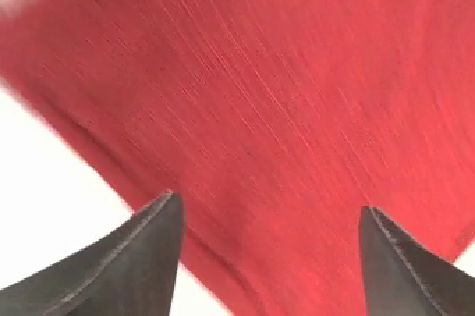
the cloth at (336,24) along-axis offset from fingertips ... 0.101 meters
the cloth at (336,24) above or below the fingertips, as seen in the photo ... above
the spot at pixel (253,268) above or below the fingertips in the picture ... below
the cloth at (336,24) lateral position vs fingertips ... 0.025 meters to the right
